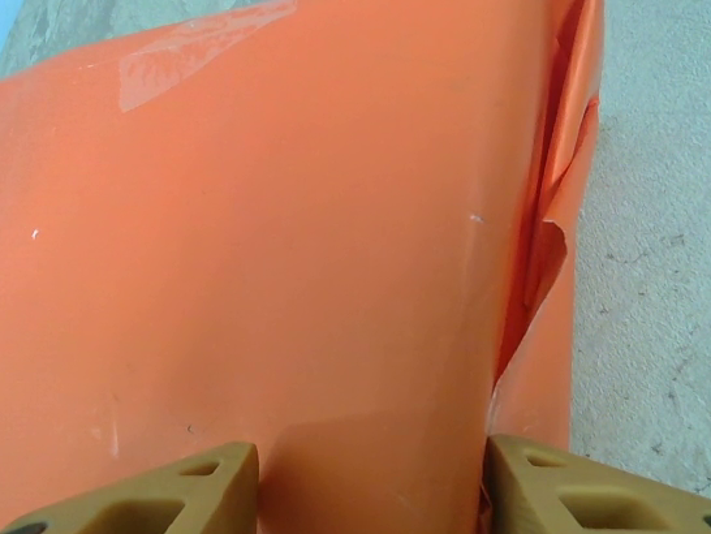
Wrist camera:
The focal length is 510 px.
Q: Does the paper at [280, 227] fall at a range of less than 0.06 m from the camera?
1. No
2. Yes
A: 1
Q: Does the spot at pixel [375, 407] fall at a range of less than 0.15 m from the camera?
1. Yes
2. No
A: 1
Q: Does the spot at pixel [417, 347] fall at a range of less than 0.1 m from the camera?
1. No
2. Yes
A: 2
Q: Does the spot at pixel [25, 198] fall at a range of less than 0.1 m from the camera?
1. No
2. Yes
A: 1
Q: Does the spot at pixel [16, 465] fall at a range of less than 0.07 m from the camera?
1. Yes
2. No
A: 2
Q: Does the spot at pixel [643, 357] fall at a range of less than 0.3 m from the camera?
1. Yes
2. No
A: 1
